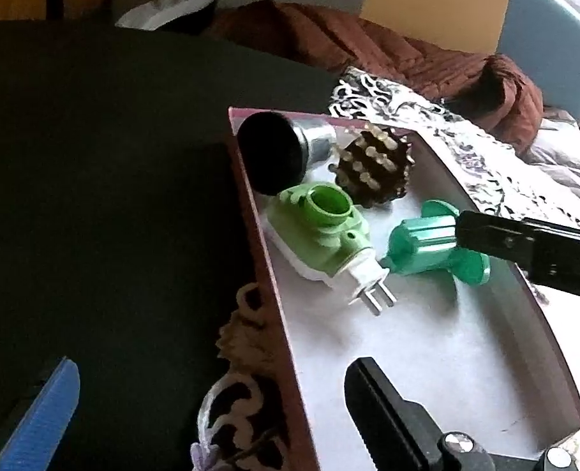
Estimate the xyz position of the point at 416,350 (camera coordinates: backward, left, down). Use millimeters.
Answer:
(-221, -79, 67)

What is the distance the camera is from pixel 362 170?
279 mm

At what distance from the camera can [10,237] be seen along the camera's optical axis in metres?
0.20

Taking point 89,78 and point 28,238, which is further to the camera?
point 89,78

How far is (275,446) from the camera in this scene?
162 mm

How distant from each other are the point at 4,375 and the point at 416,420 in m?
0.18

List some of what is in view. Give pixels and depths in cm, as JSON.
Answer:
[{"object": "teal holder", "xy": [431, 247], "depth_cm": 24.4}, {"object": "dark round table", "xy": [23, 189], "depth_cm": 22.6}]

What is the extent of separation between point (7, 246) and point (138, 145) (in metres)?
0.14

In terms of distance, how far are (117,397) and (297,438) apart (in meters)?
0.08

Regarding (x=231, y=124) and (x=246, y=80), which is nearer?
(x=231, y=124)

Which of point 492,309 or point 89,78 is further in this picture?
point 89,78

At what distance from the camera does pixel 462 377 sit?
0.22 metres

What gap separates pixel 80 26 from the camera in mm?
480

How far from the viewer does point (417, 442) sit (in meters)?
0.08

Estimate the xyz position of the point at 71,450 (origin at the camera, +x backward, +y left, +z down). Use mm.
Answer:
(-131, 91, 94)

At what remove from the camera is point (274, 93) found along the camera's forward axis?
0.42m

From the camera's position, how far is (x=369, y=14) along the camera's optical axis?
2.948 feet

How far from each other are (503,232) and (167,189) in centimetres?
21.2
